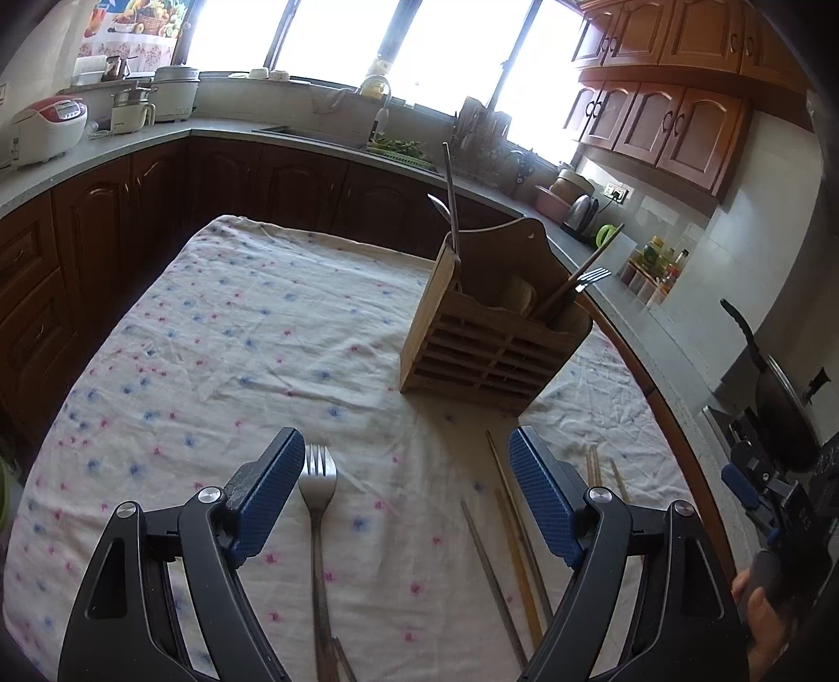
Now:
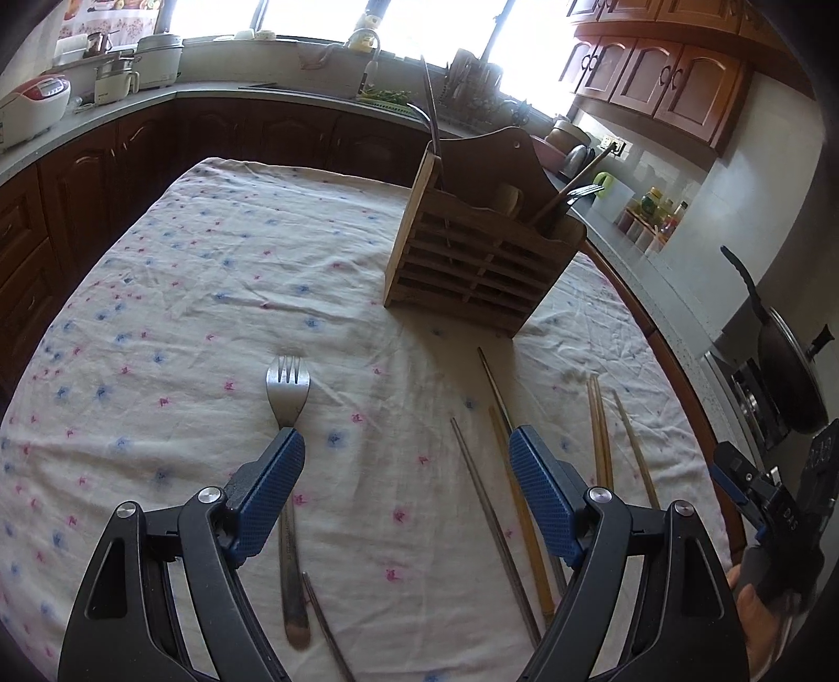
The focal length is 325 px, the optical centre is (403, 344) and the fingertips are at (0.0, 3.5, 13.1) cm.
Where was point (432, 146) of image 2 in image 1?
[451, 240]
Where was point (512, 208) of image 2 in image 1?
[524, 307]
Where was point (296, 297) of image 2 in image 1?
[317, 383]
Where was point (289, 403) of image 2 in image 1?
[320, 494]
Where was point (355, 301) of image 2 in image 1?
[374, 388]
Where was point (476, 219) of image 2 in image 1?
[491, 318]
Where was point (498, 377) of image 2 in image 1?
[504, 458]
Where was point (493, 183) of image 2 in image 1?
[507, 273]
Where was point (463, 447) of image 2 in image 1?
[472, 526]
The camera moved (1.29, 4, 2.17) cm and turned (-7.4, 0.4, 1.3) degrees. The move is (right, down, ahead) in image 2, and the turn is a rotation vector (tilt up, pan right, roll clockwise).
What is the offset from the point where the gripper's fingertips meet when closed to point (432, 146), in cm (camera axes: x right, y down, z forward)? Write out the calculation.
In image 1: (451, 240)
Lens distortion: too large to triangulate
Depth by eye ≈ 24.2 cm
Right of the camera ≈ 2.5 cm
Down from the camera ≈ -17.1 cm
From the fingertips = (right, down, depth) - fingertips = (2.5, -17.1, 24.2) - (0.0, 3.5, 13.1) = (2.5, -20.6, 11.1) cm
Is that point where the fingertips would close? no
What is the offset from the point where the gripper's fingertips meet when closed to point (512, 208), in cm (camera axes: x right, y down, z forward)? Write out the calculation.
In image 1: (524, 307)
Lens distortion: too large to triangulate
Depth by eye ≈ 22.3 cm
Right of the camera ≈ 8.3 cm
Down from the camera ≈ -10.4 cm
From the fingertips = (right, down, depth) - fingertips = (8.3, -10.4, 22.3) - (0.0, 3.5, 13.1) = (8.3, -13.9, 9.2) cm
Is that point where the fingertips would close? no
